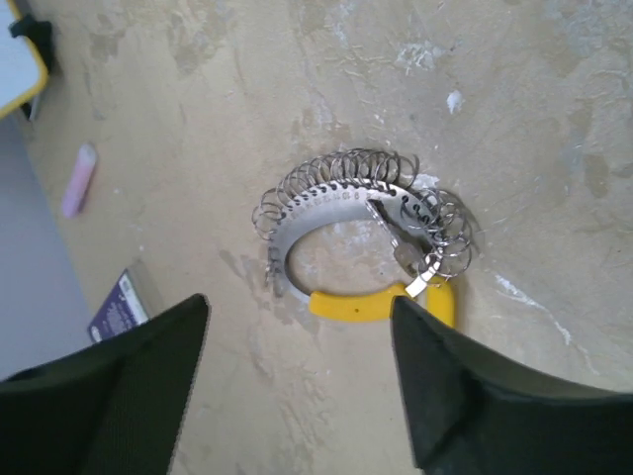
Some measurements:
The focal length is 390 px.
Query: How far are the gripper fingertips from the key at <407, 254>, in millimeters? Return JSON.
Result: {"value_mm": 101}
